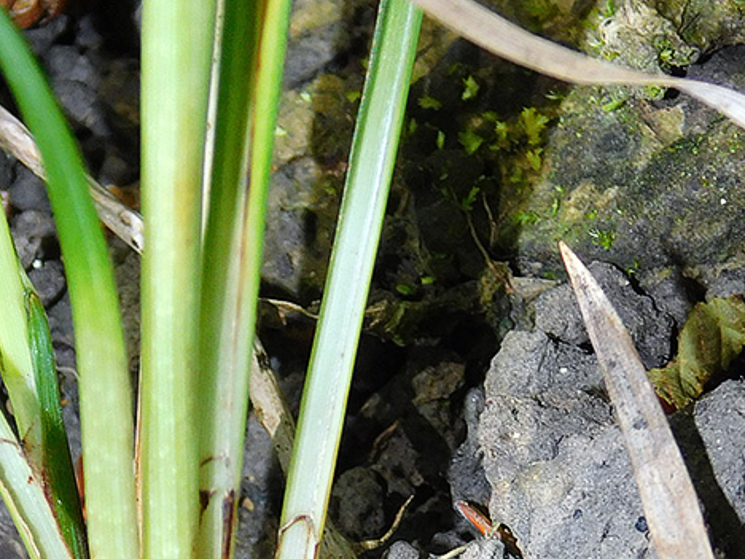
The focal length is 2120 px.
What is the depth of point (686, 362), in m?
0.201
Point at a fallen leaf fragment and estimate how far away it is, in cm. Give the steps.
Location: (702, 351)
Edge pixels: (664, 403), (741, 300)
Size in pixels = √((741 - 664)² + (403 - 300)²) = 129 px
Real size ≈ 1.2 cm
Distance = focal length × real size / size in pixels = 2120 × 1.2 / 129 = 19.7 cm
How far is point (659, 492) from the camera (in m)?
0.166
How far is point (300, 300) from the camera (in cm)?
22.2
